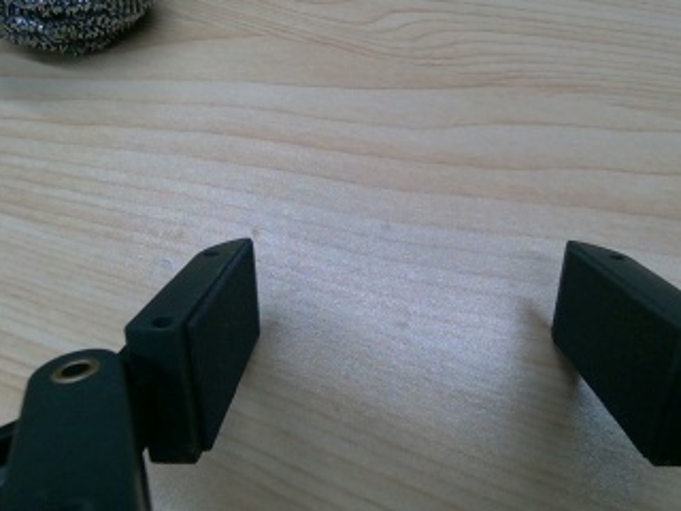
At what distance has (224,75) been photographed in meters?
0.149

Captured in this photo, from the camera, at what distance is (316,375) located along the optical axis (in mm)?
102

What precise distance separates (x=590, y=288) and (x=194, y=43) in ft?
0.469

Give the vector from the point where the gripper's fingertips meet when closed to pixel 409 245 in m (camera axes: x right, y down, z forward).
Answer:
(0.002, -0.009, 0.005)

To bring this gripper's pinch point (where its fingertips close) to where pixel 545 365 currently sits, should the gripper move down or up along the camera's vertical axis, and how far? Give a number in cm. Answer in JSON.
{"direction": "down", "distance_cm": 1.8}

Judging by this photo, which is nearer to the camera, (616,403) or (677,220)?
(616,403)

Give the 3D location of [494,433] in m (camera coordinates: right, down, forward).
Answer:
(0.032, 0.037, 0.094)

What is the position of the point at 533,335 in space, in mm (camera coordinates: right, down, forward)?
(44, 18, 104)

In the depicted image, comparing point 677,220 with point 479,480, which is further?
point 677,220

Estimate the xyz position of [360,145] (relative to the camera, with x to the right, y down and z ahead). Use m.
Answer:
(0.006, -0.031, 0.133)

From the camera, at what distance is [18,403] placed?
0.337 ft

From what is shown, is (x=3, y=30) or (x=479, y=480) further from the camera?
(x=3, y=30)

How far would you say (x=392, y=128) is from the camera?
135mm

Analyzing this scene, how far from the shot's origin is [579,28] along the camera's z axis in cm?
15.5

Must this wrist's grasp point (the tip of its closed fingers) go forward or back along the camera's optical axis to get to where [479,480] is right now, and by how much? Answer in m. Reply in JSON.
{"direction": "back", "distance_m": 0.021}

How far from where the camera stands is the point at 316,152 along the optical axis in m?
0.132

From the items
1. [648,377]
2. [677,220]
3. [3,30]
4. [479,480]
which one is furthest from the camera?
[3,30]

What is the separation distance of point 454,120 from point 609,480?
0.100 m

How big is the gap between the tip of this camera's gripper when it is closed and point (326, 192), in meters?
0.033

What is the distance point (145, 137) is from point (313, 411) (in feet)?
0.305

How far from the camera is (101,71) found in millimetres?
151

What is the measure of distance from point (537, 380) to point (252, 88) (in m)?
0.116

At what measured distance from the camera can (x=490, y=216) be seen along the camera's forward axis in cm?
12.0

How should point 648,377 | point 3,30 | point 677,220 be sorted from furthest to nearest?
1. point 3,30
2. point 677,220
3. point 648,377

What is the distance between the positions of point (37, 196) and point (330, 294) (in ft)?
0.278

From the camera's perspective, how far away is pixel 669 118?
134mm

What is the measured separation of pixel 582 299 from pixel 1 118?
0.165 m
